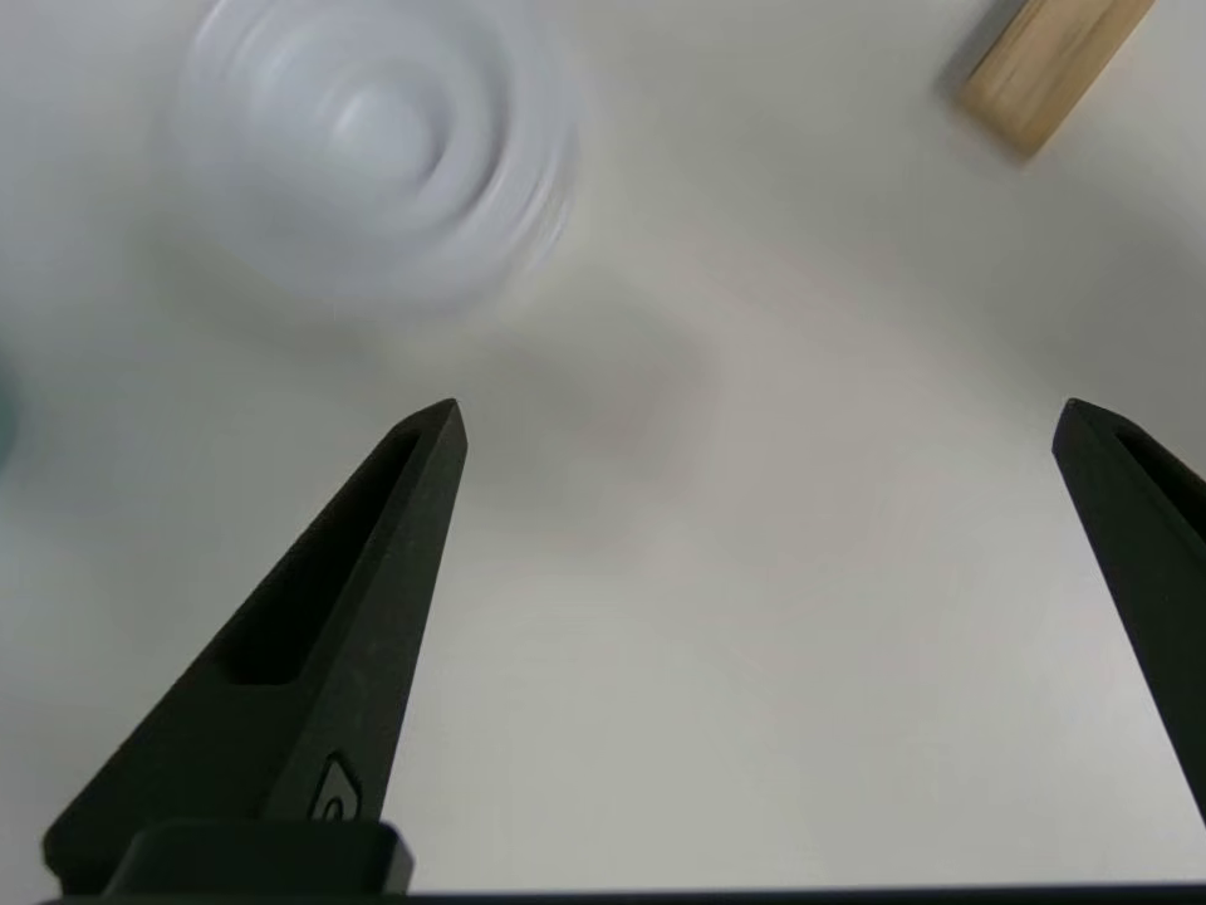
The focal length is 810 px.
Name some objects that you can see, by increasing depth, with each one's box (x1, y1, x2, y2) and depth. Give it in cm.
- clear plastic lid: [173, 0, 574, 315], 23.2 cm
- wooden block: [955, 0, 1153, 157], 23.5 cm

